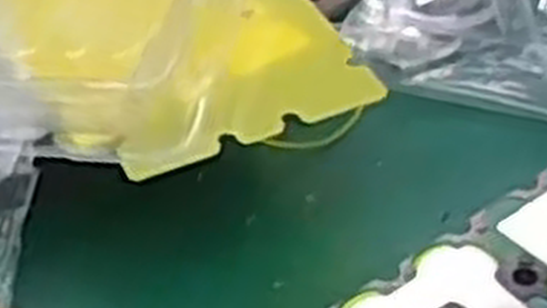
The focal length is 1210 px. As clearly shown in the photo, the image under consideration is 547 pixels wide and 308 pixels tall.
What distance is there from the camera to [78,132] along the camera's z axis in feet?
1.859

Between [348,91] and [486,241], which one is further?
[348,91]

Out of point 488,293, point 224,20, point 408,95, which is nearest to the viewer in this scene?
point 488,293

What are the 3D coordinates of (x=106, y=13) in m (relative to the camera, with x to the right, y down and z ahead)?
(-0.088, -0.075, 0.637)

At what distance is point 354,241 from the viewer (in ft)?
2.135

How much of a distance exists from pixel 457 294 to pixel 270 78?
23.0 centimetres

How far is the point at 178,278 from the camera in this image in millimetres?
633

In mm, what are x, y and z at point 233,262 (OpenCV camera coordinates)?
(-21, 58, 641)

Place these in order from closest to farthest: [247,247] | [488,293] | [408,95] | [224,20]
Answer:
1. [488,293]
2. [224,20]
3. [247,247]
4. [408,95]

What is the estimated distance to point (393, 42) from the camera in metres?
0.751

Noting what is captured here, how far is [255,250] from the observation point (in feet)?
2.121

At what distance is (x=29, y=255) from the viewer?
63.5 centimetres

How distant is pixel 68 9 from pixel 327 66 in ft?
0.469

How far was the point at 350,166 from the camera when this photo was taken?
691mm

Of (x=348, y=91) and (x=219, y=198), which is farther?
(x=219, y=198)

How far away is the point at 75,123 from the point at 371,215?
0.181 meters

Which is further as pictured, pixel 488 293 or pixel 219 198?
pixel 219 198

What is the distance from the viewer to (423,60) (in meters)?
0.743

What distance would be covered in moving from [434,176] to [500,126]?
0.057 metres

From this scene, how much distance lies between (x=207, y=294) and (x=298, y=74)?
12.3 centimetres

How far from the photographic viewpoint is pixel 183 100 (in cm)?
57.3

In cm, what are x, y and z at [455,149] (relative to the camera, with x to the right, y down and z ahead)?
(10.5, -0.3, 69.9)

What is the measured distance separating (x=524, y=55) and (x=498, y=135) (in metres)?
0.052
